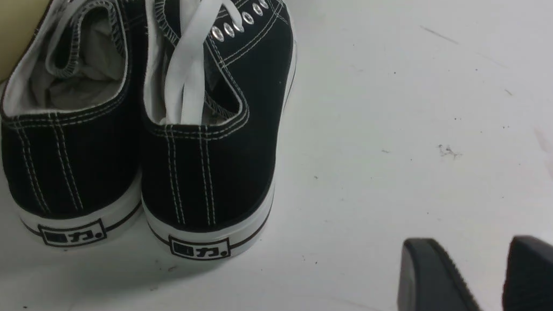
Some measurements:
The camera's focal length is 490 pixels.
Estimate the camera's range to the shoes @ (x=148, y=117). Reply in plain English.
About 20.3 centimeters from the camera.

Is it the case that point (x=322, y=34) is closer to the camera than point (x=228, y=28)? Write 1 for yes and 0 for no.
0

Which one is more distant from the lens: point (x=4, y=219) or point (x=296, y=93)? Reply in plain English.
It's point (x=296, y=93).

how far away is point (x=126, y=254) from the camera in this shot
Reply in plain English.
Approximately 26.0 centimeters.

How far is point (x=226, y=9) from me, looking through this camera? Reply in plain English.
I'd estimate 24.3 centimeters.

